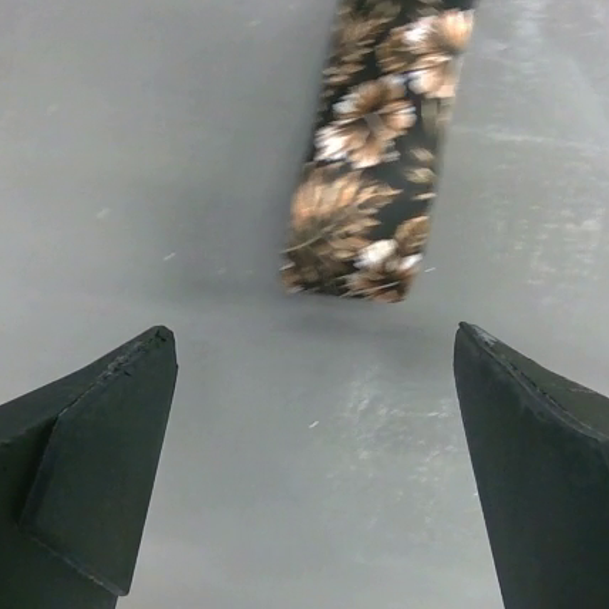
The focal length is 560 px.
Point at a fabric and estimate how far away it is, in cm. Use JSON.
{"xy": [363, 197], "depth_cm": 13.4}
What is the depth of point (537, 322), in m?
0.176
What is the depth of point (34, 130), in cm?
19.1
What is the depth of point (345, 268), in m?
0.139
